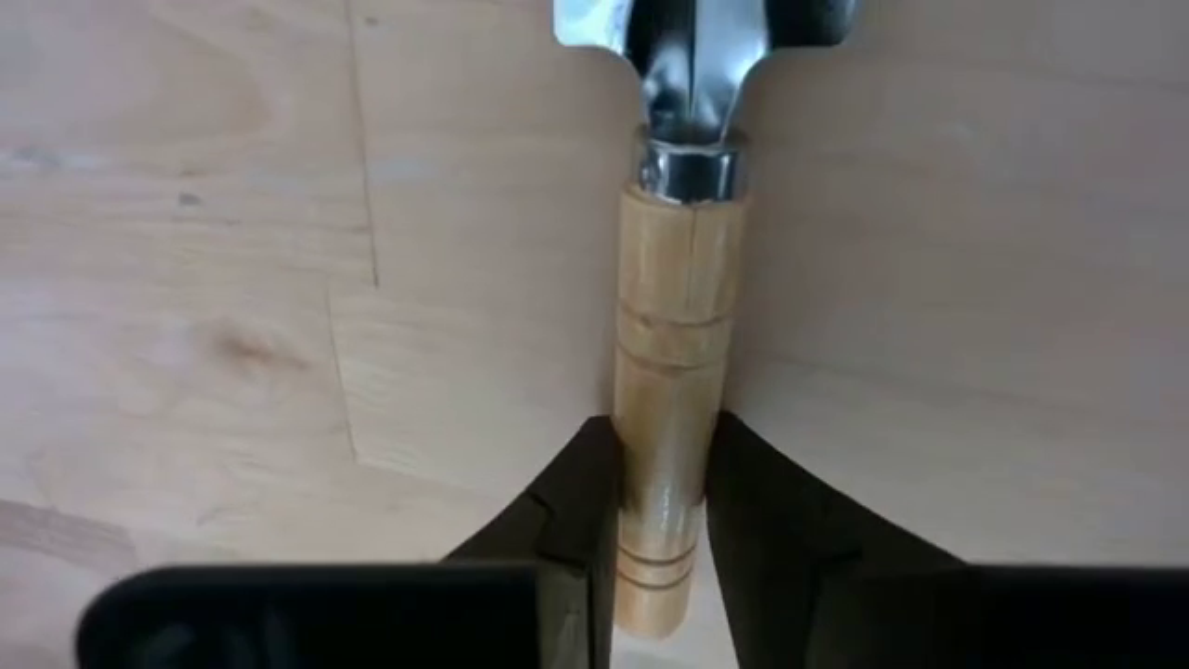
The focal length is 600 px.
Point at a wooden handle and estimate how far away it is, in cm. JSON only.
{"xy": [679, 240], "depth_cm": 8.0}
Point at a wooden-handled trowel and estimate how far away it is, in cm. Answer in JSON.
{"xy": [695, 43], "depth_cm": 7.0}
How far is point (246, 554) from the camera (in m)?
0.180
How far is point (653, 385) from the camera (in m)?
0.090
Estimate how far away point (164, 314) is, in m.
0.127
